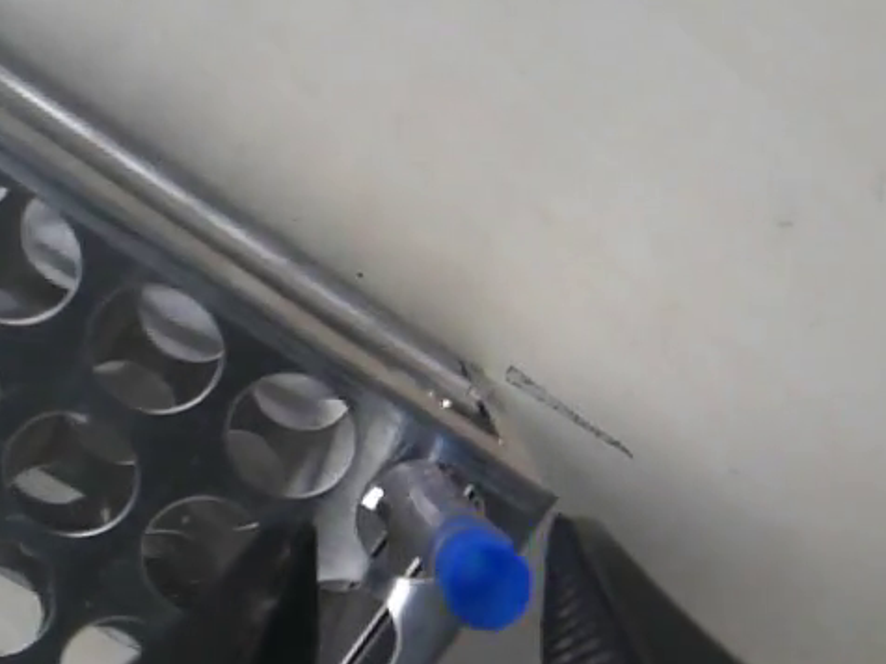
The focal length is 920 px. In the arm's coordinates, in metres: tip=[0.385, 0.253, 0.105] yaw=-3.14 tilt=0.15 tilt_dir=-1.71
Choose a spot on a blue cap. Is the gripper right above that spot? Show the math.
Blue cap: at (486, 575)
Going straight down, the gripper lands at: (431, 556)
Gap right in the image: about 0.007 m
Gap up in the image: about 0.000 m
Image right, in the arm's axes = (cos(yaw), sin(yaw)) = (cos(-3.14), sin(-3.14)) = (-1.000, -0.002)
Image up, in the arm's axes = (-sin(yaw), cos(yaw)) = (0.002, -1.000)
Move = gap right * image right + gap up * image up = 0.007 * (-1.000, -0.002) + 0.000 * (0.002, -1.000) = (-0.007, 0.000) m
Goal = tip + move = (0.385, 0.253) + (-0.007, 0.000) = (0.378, 0.253) m
Length of the move = sqrt((-0.007)^2 + 0.000^2) = 0.007 m
Lined up (within 0.02 m)? 0.007 < 0.02, so yes
